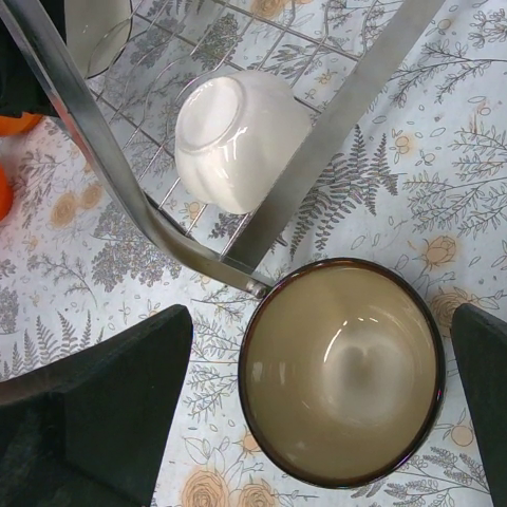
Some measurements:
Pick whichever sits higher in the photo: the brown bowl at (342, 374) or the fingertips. The fingertips are higher in the photo.
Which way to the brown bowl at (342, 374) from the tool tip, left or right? Right.
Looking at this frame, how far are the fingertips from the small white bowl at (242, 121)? I'd put it at 159 mm.
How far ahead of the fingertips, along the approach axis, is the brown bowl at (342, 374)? 42 mm ahead.
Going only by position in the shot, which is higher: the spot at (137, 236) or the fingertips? The spot at (137, 236) is higher in the shot.
